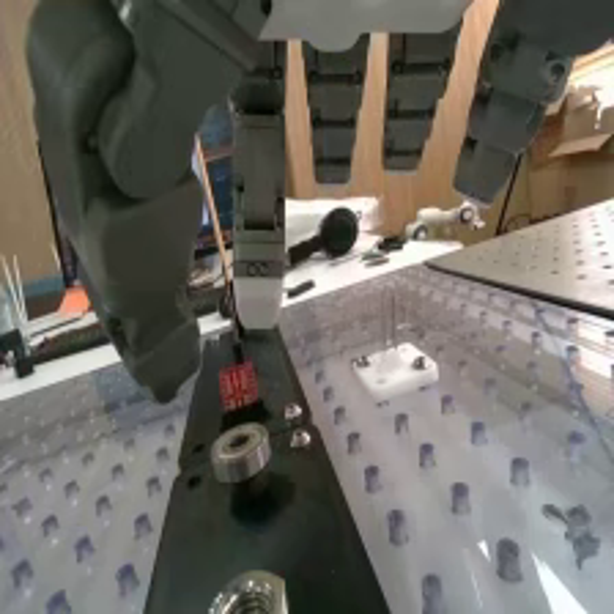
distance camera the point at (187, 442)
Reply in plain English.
197 millimetres, roughly.
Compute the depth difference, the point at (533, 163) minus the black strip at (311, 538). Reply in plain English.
The point at (533, 163) is 2762 millimetres farther back.
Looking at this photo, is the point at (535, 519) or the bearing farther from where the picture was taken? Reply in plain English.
The bearing is more distant.
